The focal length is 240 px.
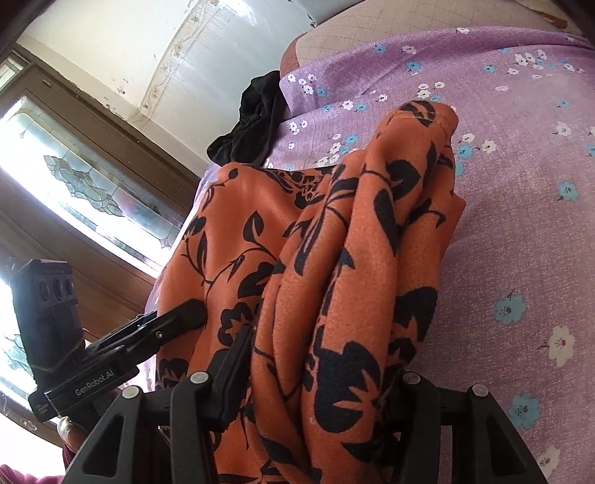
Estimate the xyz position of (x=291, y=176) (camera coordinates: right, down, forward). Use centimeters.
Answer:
(-0.5, -5.3, 19.1)

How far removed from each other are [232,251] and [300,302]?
0.089m

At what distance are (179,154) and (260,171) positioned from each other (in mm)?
1234

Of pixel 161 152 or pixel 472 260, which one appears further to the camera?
pixel 161 152

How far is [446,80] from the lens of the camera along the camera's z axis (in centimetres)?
27.7

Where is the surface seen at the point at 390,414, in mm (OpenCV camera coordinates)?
(31, 56, 61)

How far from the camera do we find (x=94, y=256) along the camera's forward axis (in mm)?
802

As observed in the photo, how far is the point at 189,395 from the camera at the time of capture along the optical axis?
0.065 metres

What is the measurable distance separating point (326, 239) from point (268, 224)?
0.079m

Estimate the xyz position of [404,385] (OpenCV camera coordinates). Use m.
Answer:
(0.039, 0.051, 0.070)

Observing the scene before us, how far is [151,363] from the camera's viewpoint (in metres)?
0.396

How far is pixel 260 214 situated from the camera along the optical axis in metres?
0.169

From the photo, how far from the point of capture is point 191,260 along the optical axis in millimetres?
172

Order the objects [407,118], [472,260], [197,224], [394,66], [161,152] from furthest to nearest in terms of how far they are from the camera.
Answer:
[161,152] > [394,66] > [197,224] > [472,260] > [407,118]

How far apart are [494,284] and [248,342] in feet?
0.518

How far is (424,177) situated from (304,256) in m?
0.057

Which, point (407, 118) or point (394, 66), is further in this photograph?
point (394, 66)

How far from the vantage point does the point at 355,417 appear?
0.189 ft

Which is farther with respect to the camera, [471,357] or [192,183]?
[192,183]

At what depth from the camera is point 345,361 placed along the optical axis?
0.065m

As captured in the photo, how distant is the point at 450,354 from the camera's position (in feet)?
0.390

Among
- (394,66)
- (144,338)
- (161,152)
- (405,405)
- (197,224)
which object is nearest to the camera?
(405,405)

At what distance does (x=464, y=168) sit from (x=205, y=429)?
270mm
